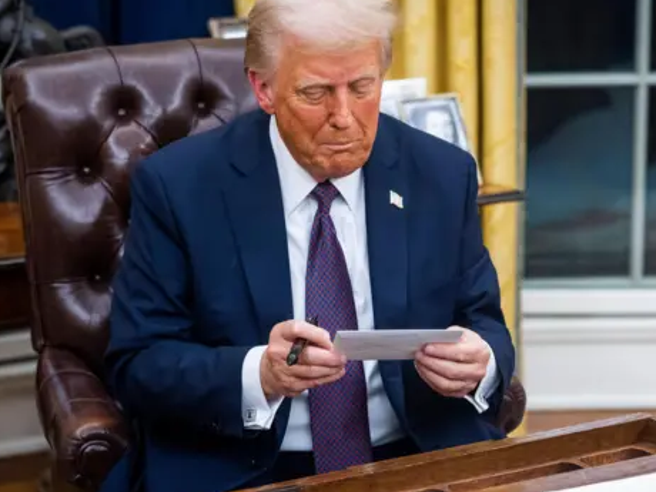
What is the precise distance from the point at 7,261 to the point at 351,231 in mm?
851

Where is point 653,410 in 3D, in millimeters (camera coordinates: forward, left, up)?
(3667, -974, -490)

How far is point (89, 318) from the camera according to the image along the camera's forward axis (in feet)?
7.39

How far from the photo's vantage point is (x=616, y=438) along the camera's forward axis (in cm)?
163

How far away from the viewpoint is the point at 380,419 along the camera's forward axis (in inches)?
74.1

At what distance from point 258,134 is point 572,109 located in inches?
86.3

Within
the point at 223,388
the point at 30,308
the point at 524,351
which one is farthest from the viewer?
the point at 524,351

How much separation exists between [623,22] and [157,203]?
2.42m

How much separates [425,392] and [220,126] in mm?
649

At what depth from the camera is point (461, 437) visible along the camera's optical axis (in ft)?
6.19

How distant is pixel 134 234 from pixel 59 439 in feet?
1.13

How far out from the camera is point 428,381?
173 centimetres

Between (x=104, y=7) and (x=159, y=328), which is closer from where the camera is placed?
(x=159, y=328)

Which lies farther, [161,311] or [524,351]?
[524,351]

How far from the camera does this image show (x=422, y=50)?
3.15 metres

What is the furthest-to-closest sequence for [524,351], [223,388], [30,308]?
[524,351] → [30,308] → [223,388]

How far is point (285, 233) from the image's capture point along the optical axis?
1.86 meters

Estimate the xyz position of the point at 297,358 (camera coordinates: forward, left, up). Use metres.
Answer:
(1.63, 0.04, -0.15)

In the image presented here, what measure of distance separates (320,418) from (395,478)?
35 centimetres

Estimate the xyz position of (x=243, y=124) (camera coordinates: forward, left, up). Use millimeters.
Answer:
(1969, 135, 193)

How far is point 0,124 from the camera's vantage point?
10.4ft

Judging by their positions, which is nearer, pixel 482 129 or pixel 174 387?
pixel 174 387

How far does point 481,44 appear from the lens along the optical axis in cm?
322
